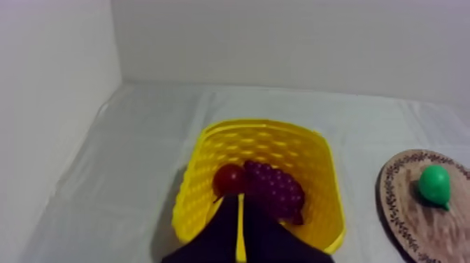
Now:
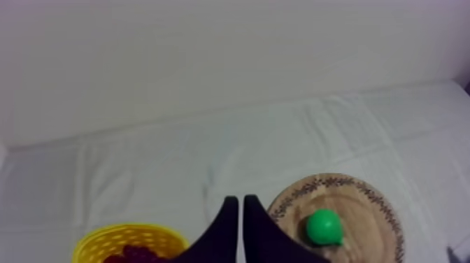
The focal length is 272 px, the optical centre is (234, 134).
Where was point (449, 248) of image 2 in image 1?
out of view
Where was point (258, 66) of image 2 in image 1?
[375, 57]
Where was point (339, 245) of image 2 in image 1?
[446, 209]
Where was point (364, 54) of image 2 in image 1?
[459, 70]
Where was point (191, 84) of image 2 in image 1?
[318, 60]
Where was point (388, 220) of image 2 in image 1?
out of view
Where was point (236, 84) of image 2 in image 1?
[354, 71]
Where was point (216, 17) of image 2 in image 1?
out of view
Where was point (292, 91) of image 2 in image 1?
[398, 92]
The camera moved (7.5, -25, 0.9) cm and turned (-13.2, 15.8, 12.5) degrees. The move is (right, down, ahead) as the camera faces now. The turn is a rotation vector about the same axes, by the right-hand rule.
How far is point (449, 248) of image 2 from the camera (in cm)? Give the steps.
In image 1: out of view, so can't triangulate
Depth by eye ≈ 43.2 cm
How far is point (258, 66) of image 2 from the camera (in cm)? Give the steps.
In image 1: (375, 57)
Lens distortion: too large to triangulate
Depth by eye ≈ 62.8 cm
